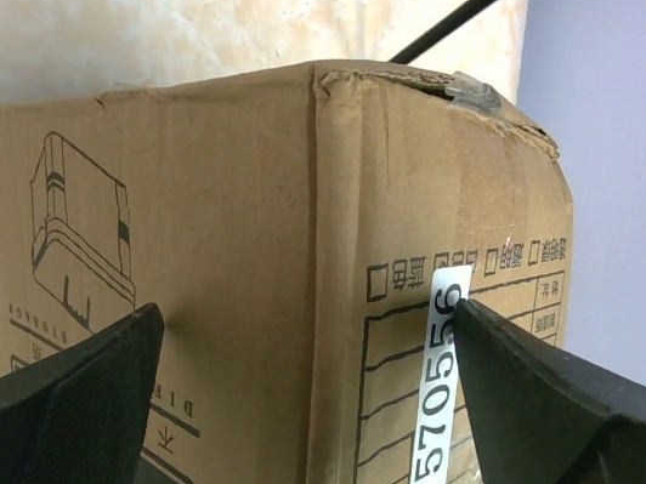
How far ahead of the fingertips is the taped box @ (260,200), measured along the gripper's pointing direction?

0.7 centimeters.

Tell me the sideways offset of the taped box relative to the end effector.

Left: 1.2 centimeters.

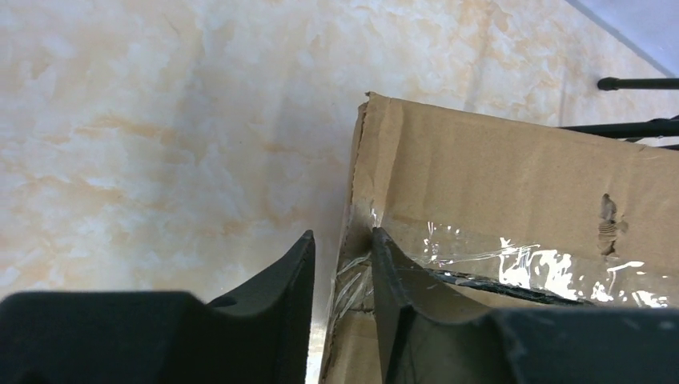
How far ahead of the fingertips is the smaller brown cardboard express box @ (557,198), measured along the gripper's pointing direction?

3.2 centimeters.

Tell me the sideways offset of the smaller brown cardboard express box relative to the end effector.
A) left: 11.1 centimeters
B) right: 11.1 centimeters

B)

